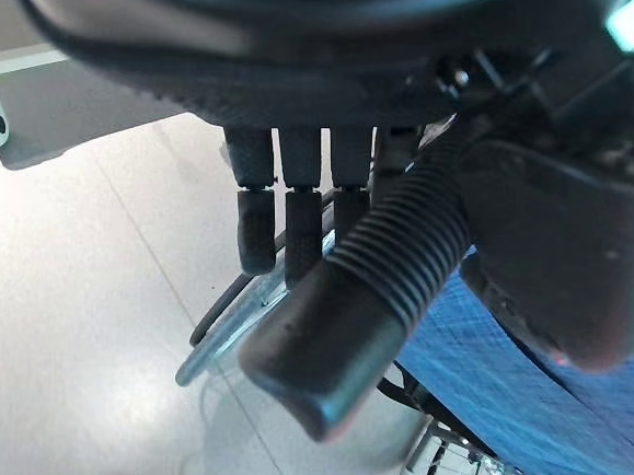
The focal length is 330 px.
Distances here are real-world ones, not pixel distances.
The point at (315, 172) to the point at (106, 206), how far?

81.1 cm.

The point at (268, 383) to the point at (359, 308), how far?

2.3 cm.

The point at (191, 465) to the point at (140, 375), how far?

19.8 cm.

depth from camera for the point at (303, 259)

13.5 cm.

